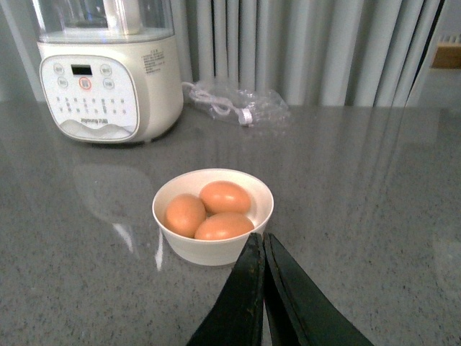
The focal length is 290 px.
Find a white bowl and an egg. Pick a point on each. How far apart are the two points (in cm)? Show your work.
White bowl: at (205, 252), depth: about 24.7 cm
Egg: at (227, 225), depth: about 25.8 cm
Gap in the image plane: about 2.9 cm
Depth gap = 25.8 - 24.7 = 1.1 cm
Straight-line distance = sqrt(gap in the image plane^2 + depth gap^2) = sqrt(2.9^2 + 1.1^2) = 3.1 cm
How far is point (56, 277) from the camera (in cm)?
26.0
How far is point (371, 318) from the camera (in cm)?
22.6
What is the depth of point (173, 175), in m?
0.416
